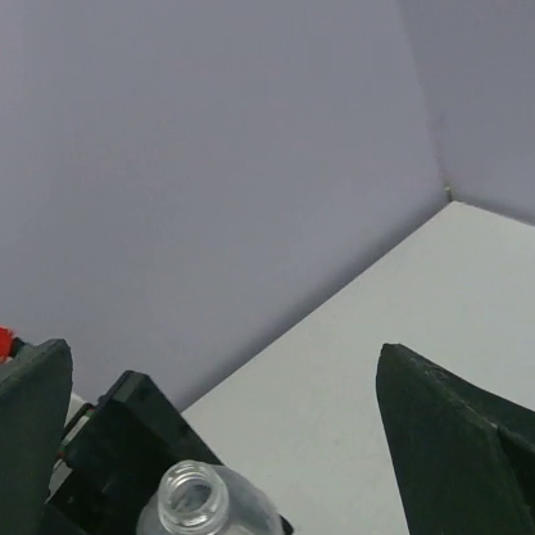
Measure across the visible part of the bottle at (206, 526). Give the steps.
Real size ≈ 6.8 cm
Opposite edges: (139, 526), (281, 526)
Apparent size = 281 − 139 = 142 px
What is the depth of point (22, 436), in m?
0.11
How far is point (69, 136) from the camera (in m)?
0.65
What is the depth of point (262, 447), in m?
0.76
